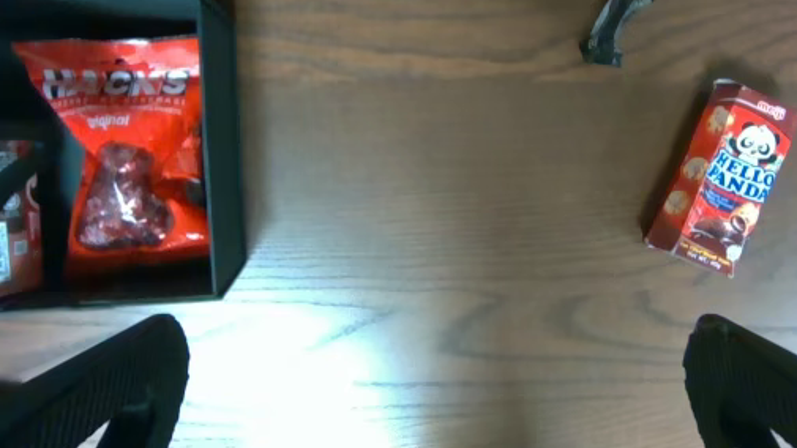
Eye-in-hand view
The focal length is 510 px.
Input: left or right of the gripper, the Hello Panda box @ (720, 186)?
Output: Right
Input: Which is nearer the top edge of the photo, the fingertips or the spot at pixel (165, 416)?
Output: The fingertips
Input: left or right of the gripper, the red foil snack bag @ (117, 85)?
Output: Left
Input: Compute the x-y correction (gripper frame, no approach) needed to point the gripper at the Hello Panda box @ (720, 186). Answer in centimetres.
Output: Right 22.2 centimetres / down 10.7 centimetres
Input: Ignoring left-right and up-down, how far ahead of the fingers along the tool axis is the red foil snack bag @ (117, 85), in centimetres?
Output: 24.0 centimetres
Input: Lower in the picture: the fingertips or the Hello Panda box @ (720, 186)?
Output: The fingertips
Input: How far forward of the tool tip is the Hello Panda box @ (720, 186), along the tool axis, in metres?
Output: 0.287 metres
